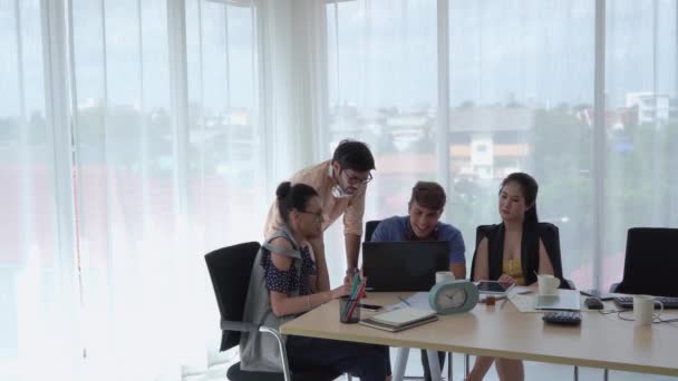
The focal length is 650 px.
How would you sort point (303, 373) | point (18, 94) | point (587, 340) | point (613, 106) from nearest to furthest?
1. point (587, 340)
2. point (303, 373)
3. point (18, 94)
4. point (613, 106)

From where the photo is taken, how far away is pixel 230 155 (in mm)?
4047

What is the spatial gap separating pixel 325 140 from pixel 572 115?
160 cm

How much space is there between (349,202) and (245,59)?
4.62 ft

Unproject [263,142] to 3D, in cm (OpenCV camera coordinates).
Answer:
(-50, -32, 428)

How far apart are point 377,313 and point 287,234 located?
0.46 metres

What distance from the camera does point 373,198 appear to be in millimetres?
4285

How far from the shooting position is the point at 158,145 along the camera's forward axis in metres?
3.55

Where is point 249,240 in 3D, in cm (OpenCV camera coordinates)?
(-59, 32, 422)

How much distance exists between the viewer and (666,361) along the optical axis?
5.87ft

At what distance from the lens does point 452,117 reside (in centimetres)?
403

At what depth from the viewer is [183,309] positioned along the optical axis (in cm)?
371

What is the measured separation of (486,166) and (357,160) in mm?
1403

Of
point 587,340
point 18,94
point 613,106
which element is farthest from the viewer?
point 613,106

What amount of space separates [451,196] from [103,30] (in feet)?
7.30

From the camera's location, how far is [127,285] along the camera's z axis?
3.40 m

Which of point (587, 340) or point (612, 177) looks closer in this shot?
point (587, 340)

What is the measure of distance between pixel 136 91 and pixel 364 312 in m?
1.82

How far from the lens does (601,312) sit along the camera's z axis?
7.62 feet

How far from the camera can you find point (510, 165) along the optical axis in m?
3.90

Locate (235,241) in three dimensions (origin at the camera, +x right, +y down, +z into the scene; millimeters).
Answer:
(-656, 322, 4109)

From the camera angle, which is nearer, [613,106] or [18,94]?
[18,94]

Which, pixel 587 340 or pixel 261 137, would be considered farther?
pixel 261 137
